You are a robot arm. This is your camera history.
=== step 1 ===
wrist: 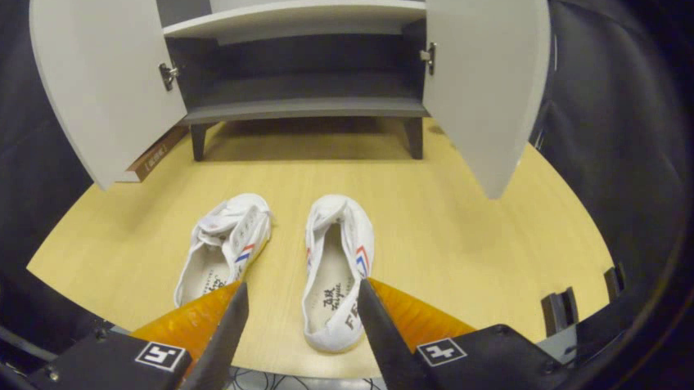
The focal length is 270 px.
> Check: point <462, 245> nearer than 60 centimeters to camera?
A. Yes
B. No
A
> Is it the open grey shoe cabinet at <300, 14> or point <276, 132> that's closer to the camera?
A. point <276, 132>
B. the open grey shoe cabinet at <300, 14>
B
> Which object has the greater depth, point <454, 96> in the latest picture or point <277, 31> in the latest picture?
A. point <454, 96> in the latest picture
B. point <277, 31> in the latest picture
B
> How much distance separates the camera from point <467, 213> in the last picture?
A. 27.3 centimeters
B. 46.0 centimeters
B
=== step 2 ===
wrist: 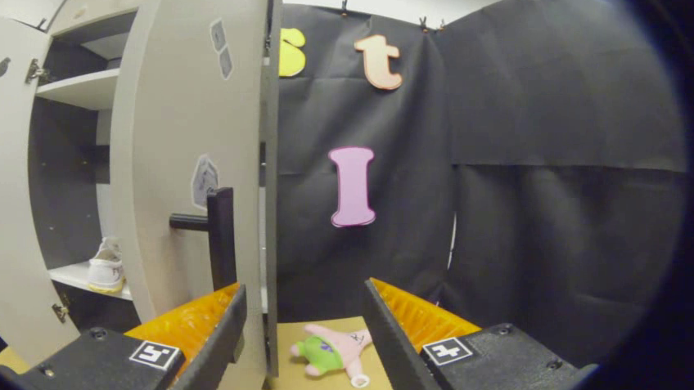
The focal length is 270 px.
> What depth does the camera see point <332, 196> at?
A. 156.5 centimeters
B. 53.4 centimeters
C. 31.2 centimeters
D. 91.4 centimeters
D
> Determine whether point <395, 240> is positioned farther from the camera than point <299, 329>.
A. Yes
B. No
A
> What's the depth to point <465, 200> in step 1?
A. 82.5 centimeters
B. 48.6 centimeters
B
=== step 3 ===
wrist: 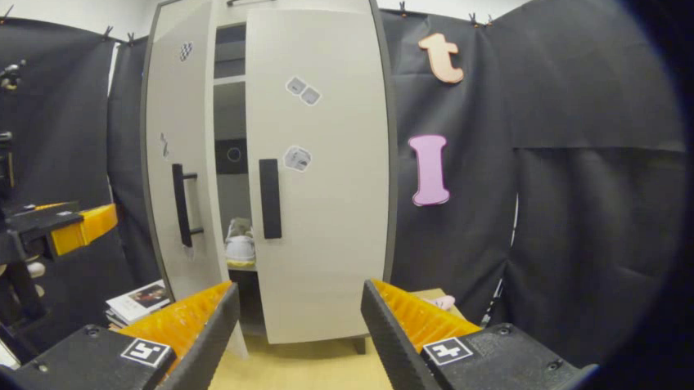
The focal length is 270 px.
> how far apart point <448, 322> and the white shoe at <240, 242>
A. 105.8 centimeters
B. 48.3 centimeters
B
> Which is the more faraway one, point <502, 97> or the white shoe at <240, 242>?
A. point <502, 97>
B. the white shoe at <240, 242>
A
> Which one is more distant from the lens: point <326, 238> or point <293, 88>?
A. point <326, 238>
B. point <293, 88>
A
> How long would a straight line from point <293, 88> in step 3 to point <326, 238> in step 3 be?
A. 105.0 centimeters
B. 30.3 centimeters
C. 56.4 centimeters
B
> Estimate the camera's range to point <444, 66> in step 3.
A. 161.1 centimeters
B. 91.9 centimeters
B
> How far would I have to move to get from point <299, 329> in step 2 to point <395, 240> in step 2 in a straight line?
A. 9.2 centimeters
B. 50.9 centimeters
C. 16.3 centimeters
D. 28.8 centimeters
B
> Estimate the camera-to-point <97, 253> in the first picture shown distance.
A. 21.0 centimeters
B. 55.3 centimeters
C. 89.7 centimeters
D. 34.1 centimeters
D
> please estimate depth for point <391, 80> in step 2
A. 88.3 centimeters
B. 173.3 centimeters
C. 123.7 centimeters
A
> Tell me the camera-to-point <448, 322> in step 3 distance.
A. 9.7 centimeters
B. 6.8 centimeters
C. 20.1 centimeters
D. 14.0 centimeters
A
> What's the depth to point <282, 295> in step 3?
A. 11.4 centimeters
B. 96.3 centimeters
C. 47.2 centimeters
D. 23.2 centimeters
C
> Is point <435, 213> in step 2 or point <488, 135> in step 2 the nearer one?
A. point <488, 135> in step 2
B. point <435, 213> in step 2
A
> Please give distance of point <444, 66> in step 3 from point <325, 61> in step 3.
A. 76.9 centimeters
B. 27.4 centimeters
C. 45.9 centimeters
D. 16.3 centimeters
A
